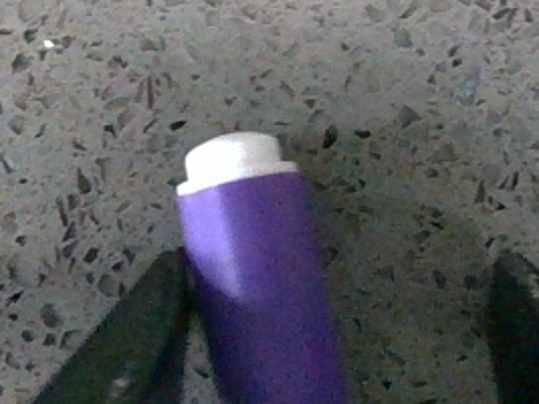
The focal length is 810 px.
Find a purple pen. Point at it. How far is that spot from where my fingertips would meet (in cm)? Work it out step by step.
Where the fingertips would meet: at (326, 286), depth ≈ 10.2 cm
Purple pen: at (245, 200), depth ≈ 9.1 cm
Forward = object depth - fingertip depth = 9.1 - 10.2 = -1.1 cm
Right of the fingertips ≈ -1.0 cm
Down from the fingertips ≈ -1.2 cm
Distance = sqrt(forward^2 + right^2 + down^2) = sqrt((-1.1)^2 + (-1.0)^2 + (-1.2)^2) = 1.9 cm
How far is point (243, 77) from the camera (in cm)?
11.0
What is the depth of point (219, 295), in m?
0.091
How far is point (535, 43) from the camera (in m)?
0.110
